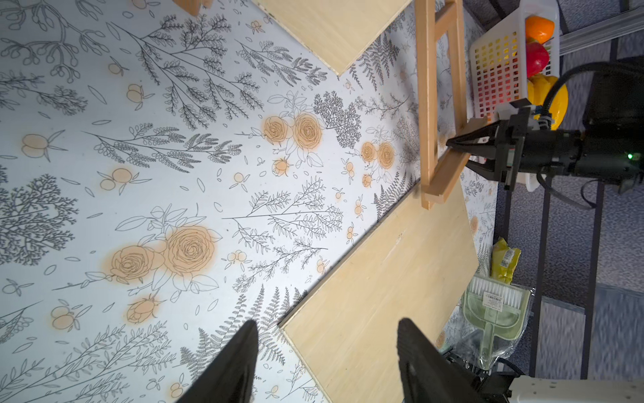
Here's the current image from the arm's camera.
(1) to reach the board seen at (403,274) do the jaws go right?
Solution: yes
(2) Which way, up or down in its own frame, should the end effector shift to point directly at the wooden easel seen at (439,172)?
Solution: Shift down.
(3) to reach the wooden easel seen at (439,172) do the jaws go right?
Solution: yes
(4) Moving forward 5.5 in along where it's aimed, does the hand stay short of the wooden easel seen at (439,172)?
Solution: yes
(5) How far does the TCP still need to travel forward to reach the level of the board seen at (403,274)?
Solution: Something like 238 mm.
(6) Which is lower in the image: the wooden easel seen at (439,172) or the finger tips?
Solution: The finger tips are lower in the image.
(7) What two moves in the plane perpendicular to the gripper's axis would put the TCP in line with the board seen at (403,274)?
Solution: Shift 138 mm to the right and 202 mm down.
